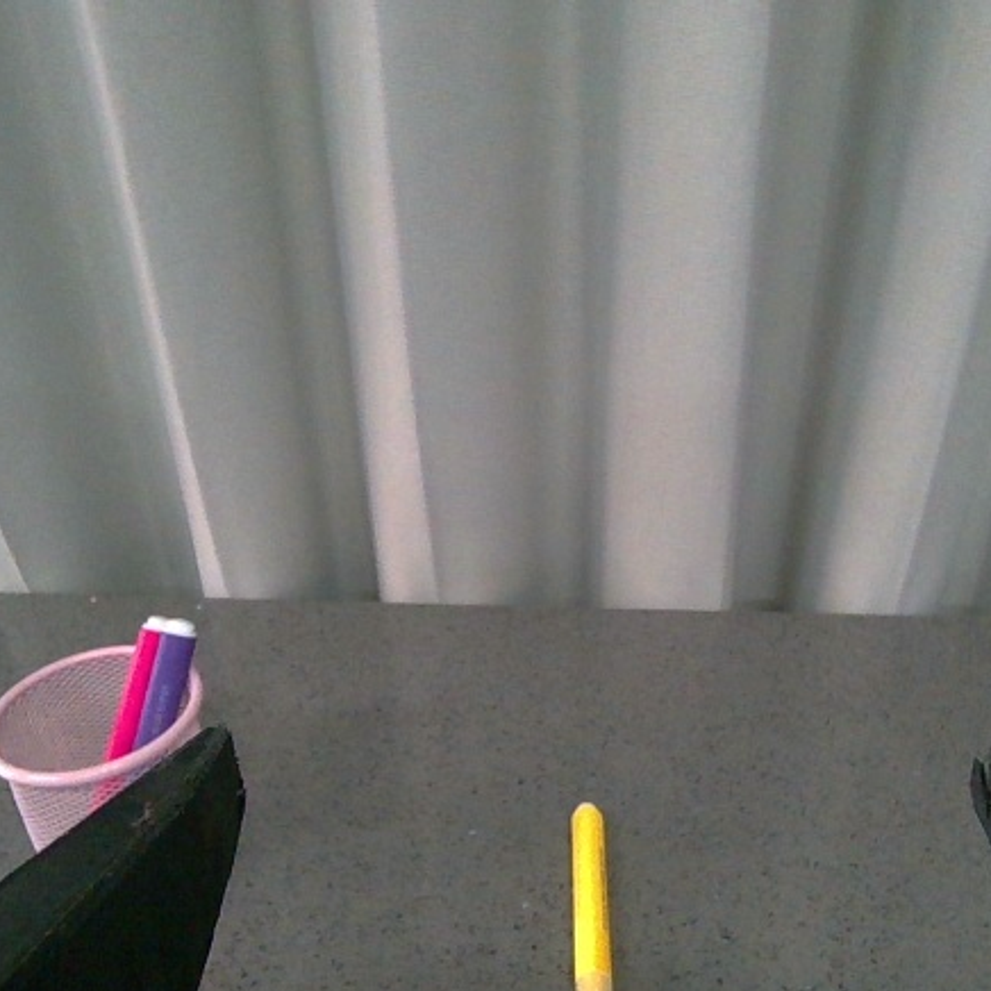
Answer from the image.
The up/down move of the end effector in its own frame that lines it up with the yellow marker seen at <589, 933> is 10.5 inches down.
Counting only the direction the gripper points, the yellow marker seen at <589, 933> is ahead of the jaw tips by 7.1 inches.
